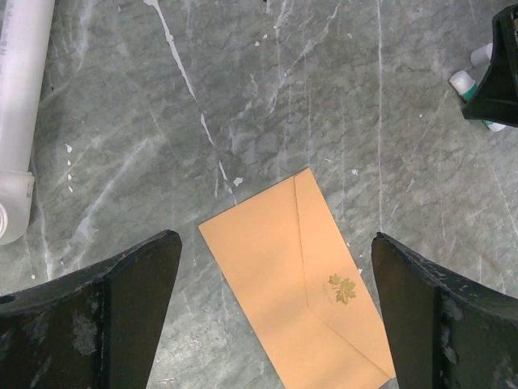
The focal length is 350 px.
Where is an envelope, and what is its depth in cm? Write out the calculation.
Location: (273, 238)
Opposite edges: (251, 325), (357, 270)
Apparent size = √((357 − 251)² + (325 − 270)²) = 119 px
True size ≈ 10.9 cm
Distance from the camera = focal length × true size / apparent size = 350 × 10.9 / 119 = 32.1 cm
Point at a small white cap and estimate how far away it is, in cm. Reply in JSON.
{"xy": [462, 81], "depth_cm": 37.0}
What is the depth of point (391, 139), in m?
0.348
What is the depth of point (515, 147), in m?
0.403
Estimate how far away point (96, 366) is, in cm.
8.5
